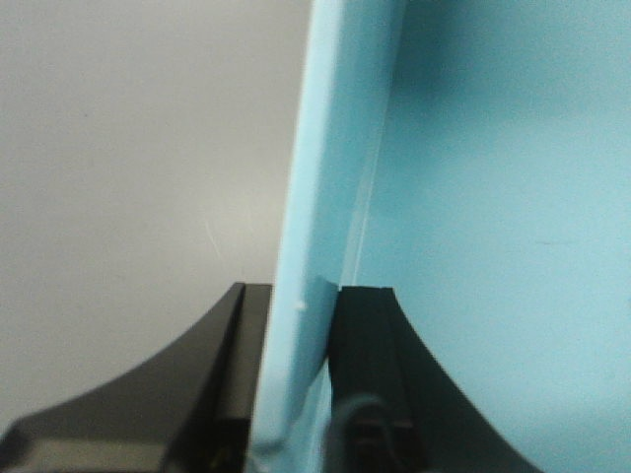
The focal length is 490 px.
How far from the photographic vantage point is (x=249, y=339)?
0.316 feet

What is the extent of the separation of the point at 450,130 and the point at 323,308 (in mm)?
134

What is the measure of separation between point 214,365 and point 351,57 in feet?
0.21

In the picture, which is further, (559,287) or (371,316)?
(559,287)

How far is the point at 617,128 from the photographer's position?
0.616ft

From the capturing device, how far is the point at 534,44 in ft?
0.63

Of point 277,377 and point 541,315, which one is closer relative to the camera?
point 277,377

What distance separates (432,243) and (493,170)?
0.04 meters

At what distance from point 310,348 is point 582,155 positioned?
0.520 ft

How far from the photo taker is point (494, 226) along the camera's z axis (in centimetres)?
20.5

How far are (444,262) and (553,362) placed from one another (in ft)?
0.19

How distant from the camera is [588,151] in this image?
19.2 centimetres

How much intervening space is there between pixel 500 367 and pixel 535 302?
31 mm

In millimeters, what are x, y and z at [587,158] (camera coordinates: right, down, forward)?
(111, -22, 192)

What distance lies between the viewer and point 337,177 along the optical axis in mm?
112

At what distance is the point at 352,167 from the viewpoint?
0.467 feet

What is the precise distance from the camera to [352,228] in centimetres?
18.3

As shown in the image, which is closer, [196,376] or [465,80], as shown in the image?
[196,376]

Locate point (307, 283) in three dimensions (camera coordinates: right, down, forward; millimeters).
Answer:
(1, 12, 82)

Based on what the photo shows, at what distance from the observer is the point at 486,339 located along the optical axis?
20.7cm

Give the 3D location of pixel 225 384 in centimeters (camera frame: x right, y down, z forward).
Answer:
(-1.3, 2.9, 8.4)
